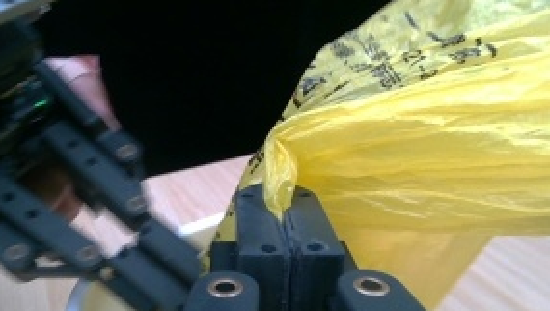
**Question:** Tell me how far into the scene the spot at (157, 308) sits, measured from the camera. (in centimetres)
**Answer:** 14 centimetres

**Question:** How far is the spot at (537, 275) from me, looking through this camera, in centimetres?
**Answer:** 42 centimetres

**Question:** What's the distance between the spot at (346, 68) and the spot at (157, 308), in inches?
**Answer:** 4 inches

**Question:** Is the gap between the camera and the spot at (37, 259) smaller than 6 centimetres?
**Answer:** no

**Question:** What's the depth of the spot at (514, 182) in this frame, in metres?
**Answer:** 0.10 metres

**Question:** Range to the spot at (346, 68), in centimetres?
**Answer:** 13 centimetres

